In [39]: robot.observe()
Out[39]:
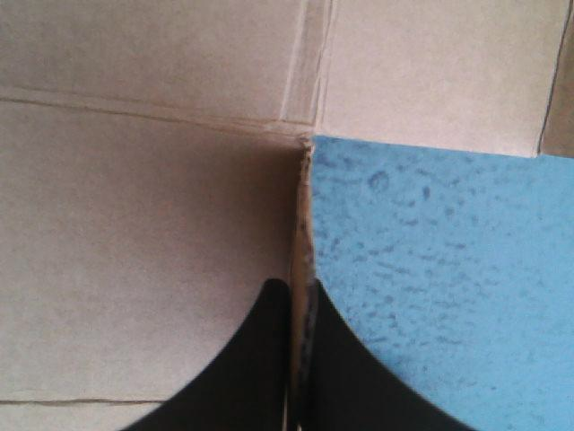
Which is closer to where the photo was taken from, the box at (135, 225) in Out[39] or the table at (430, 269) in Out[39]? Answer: The box
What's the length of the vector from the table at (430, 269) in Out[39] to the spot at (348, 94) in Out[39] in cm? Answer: ~9.4 cm
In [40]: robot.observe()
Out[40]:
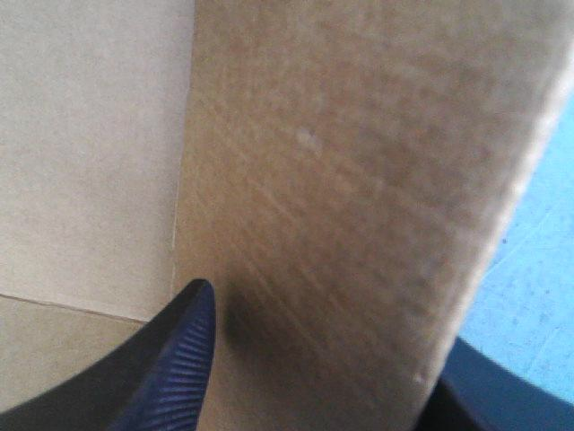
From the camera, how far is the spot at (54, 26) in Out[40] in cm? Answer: ~19.6 cm
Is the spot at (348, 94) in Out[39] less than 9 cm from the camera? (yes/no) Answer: No
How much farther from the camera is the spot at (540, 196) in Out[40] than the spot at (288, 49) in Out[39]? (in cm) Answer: 4.7 cm
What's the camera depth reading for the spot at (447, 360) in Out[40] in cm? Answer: ~7.8 cm
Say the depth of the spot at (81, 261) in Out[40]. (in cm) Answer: ~20.6 cm
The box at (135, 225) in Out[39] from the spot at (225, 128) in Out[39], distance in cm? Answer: ~4.8 cm
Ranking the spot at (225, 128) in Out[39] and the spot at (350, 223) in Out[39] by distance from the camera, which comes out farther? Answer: The spot at (350, 223) in Out[39]
